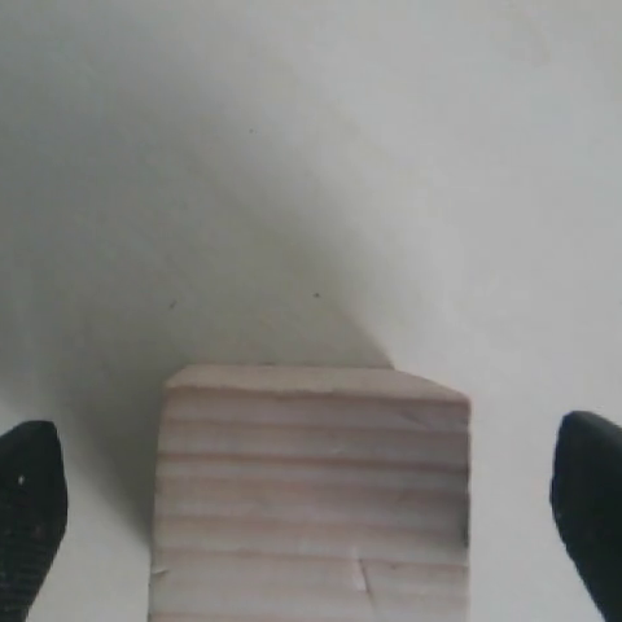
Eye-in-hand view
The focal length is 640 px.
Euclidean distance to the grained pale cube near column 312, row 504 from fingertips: 2.0 centimetres
